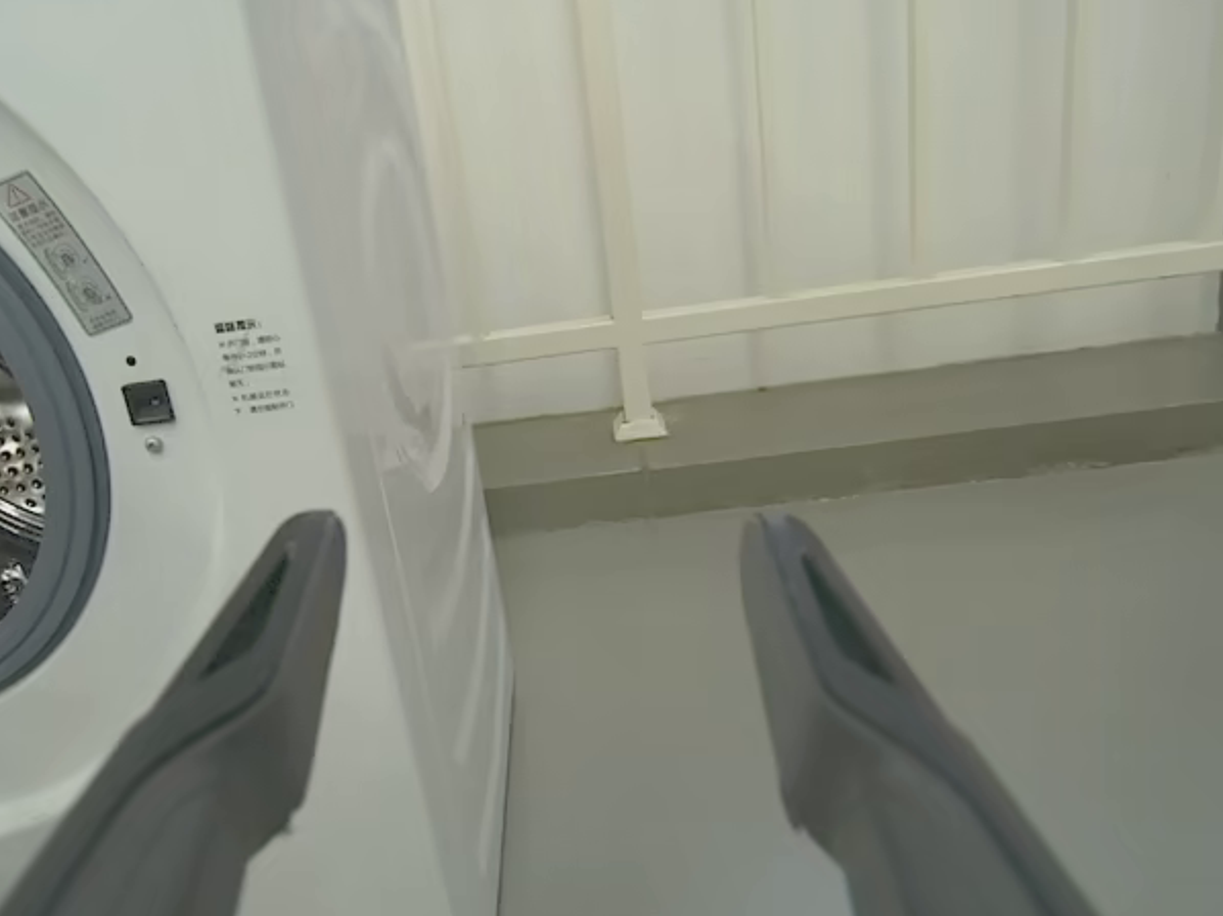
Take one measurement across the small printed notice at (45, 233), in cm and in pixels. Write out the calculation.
True span ~ 8.0 cm
Endpoints: (4, 179), (116, 326)
Apparent span = sqrt((116 - 4)**2 + (326 - 179)**2) = 185 px
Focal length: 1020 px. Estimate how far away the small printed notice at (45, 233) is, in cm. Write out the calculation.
Distance = focal length * true span / apparent span = 1020 * 8.0 / 185 = 44.1 cm
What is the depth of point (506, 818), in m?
0.811
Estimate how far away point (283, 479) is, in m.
0.475
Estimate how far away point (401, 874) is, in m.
0.553
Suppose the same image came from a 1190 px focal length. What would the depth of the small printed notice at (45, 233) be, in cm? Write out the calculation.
Distance = focal length * true span / apparent span = 1190 * 8.0 / 185 = 51.5 cm
